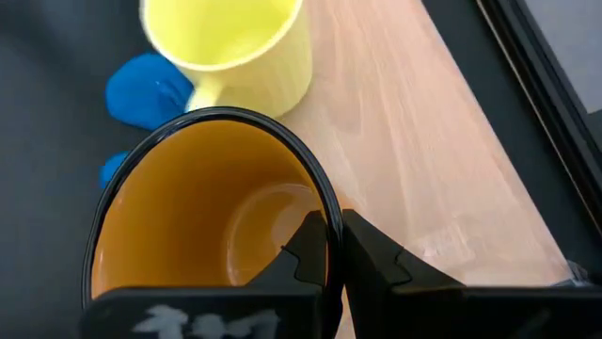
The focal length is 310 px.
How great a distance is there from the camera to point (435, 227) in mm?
215

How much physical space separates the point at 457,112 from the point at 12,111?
456mm

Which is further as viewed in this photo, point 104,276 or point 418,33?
point 418,33

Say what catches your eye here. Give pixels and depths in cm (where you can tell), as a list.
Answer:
- yellow mug [236,47]
- orange-brown mug [208,226]: 14.3 cm

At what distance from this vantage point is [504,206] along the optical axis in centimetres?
21.4

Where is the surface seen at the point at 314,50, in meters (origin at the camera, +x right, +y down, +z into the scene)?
(0.010, -0.103, 0.260)

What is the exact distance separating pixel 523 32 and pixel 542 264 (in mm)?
204

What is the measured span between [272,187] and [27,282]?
11.78 inches

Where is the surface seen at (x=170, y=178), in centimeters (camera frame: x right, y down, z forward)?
(-5.5, 0.3, 12.6)

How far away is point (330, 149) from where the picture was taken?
0.235 metres

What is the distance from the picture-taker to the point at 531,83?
26.3 centimetres

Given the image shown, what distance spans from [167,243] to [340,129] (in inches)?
6.01

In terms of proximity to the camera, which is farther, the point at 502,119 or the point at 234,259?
the point at 502,119

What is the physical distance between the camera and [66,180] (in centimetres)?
30.9

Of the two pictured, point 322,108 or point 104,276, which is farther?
point 322,108

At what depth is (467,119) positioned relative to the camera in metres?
0.231

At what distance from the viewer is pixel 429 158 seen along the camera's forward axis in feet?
0.746

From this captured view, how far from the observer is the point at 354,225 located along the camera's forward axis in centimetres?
8.9
